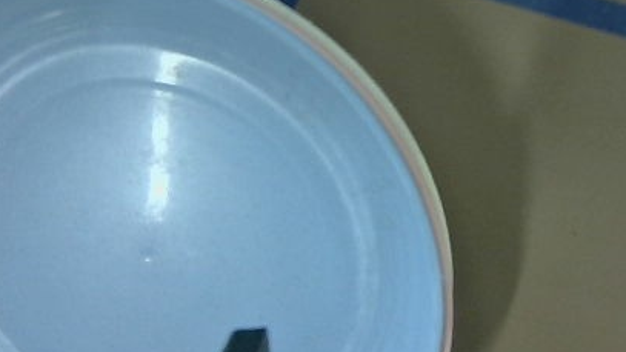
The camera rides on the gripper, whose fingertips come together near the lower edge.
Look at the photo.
sideways + vertical offset from gripper axis to the blue plate @ (160, 166)
I need it in centimetres. Answer in a sentence. The move is 9.9 cm to the left and 2.1 cm up.
In the approach direction, what's the distance between the fingertips and the blue plate @ (160, 166), in centimetres? Tell me briefly. Around 8.9 cm to go.
